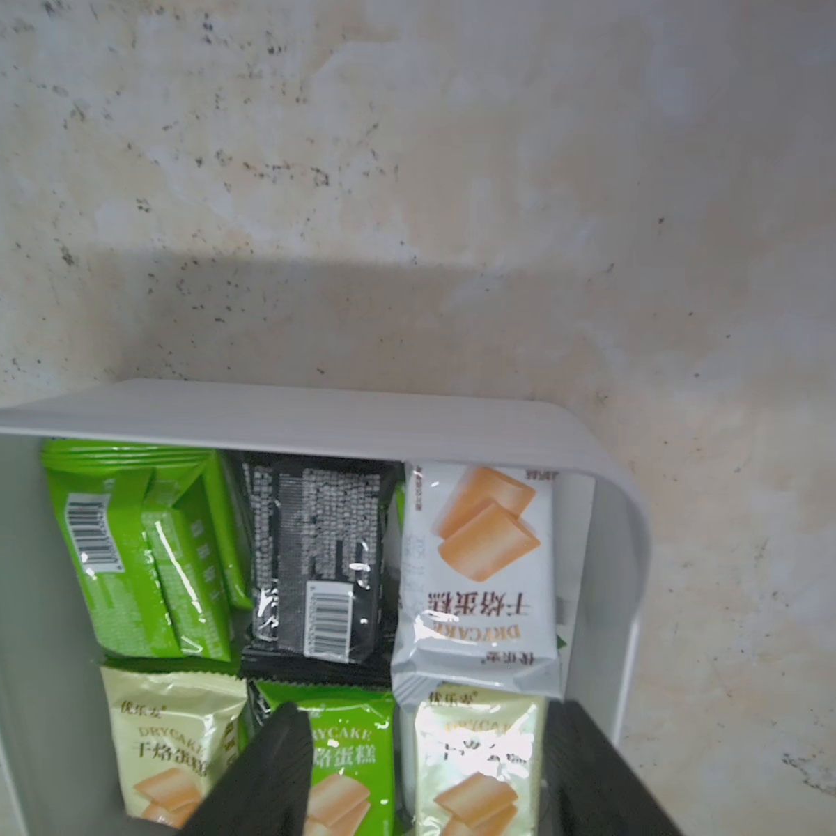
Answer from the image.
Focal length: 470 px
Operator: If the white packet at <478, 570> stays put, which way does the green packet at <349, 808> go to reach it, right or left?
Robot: right
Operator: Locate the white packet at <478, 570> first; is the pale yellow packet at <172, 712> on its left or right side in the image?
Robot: left
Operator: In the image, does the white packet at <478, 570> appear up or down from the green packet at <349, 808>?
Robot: up
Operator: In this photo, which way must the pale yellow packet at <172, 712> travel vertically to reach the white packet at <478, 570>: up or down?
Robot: up
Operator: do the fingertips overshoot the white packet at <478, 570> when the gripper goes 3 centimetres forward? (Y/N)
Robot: N
